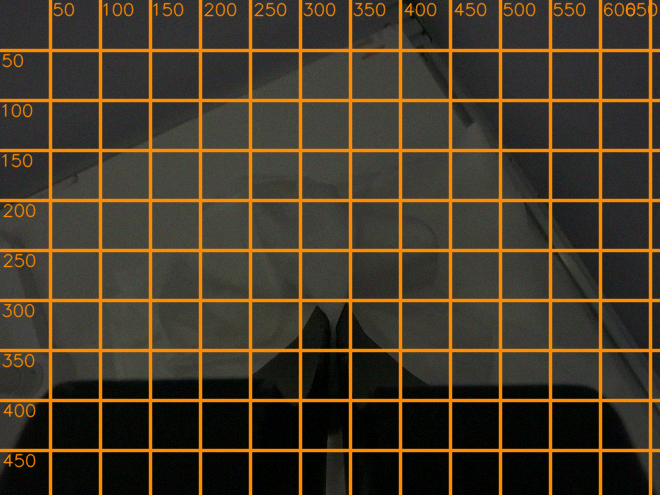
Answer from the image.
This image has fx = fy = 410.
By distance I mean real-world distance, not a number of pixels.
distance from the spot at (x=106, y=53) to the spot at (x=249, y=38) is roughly 153 mm
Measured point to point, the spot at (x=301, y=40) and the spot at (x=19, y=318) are 454 mm apart.
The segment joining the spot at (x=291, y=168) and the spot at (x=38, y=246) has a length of 318 mm.
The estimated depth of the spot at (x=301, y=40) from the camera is 501 mm.
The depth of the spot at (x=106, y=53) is 418 mm.
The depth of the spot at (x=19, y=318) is 434 mm.
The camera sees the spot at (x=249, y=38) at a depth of 470 mm.
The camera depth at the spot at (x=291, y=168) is 457 mm.
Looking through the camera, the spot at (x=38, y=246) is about 479 mm away.
